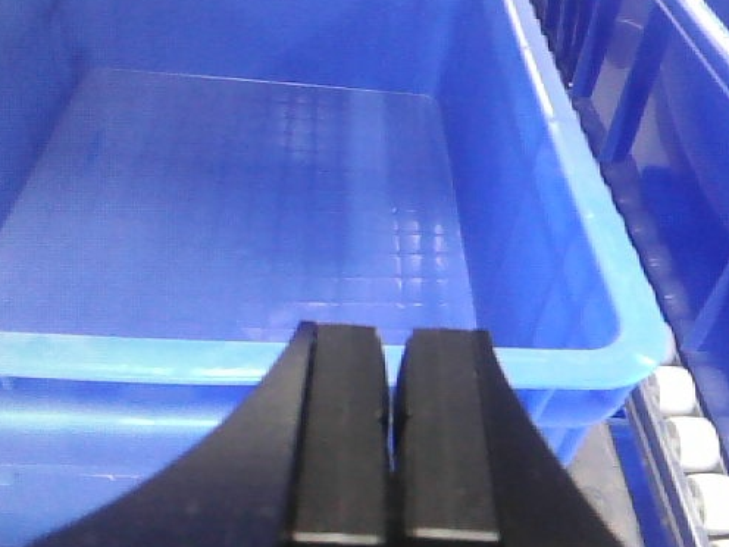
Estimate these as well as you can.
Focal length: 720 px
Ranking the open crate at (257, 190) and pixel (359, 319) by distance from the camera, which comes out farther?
My answer is the open crate at (257, 190).

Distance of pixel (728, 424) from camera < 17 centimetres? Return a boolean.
false

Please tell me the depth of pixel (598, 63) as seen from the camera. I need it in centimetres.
The depth is 58.2 centimetres.

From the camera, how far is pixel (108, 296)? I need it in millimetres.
Around 426 millimetres.

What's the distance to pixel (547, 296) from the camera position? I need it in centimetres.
It's 31.6 centimetres away.

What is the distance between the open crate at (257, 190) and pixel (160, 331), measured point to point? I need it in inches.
It's about 5.4 inches.

